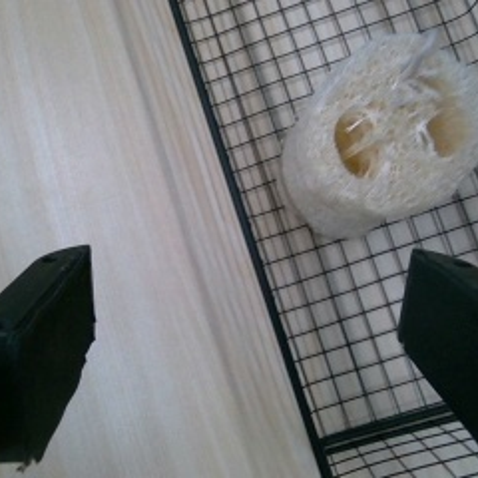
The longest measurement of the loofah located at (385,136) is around 9.0 cm.
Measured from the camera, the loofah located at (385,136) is 15.0 cm away.
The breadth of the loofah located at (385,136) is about 5.9 cm.
